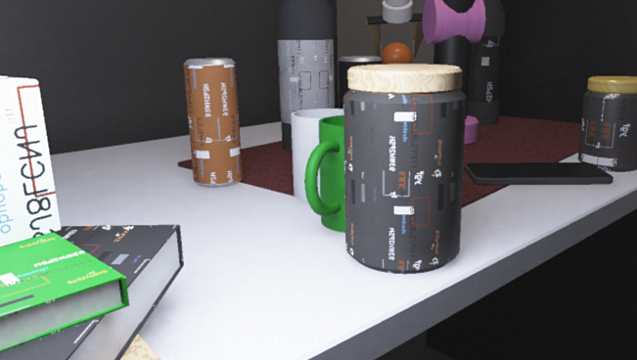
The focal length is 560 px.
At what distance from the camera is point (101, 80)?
2.969 feet

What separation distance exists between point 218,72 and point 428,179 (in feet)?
0.969

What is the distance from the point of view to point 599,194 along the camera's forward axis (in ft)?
1.834

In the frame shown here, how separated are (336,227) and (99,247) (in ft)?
0.675

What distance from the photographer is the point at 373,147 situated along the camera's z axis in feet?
1.209

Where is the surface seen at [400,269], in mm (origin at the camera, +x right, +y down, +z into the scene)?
(57, 62, 383)

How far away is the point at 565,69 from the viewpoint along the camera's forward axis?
3.570 feet

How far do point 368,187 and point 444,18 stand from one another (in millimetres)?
453

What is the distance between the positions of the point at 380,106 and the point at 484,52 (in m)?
0.636

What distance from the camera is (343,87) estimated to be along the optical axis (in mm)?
843

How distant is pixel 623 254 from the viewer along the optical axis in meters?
1.065

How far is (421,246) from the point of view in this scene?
1.242 ft

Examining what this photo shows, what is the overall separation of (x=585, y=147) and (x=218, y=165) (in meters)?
0.432

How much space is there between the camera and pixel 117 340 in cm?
25.6

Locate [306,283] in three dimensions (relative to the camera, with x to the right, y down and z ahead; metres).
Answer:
(-0.008, 0.070, 0.382)

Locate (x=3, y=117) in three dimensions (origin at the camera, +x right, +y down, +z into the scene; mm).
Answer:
(-145, -29, 269)

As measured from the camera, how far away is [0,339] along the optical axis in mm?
213
